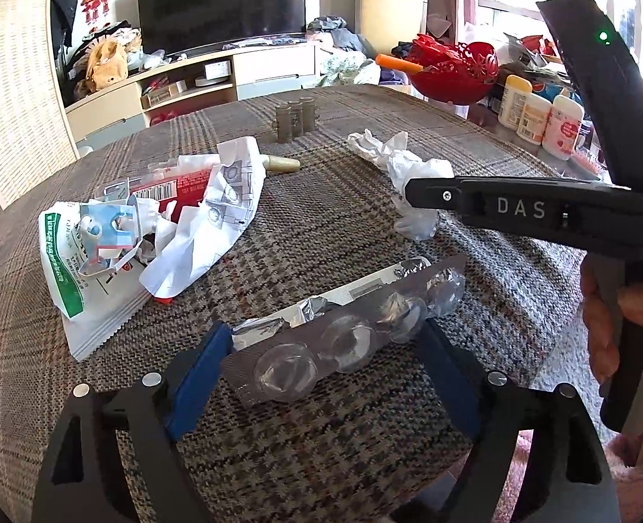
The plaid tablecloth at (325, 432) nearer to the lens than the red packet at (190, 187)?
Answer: yes
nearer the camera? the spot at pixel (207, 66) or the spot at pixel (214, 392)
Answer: the spot at pixel (214, 392)
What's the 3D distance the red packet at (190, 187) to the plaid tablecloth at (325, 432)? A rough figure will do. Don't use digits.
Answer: one hundred fifty-five millimetres
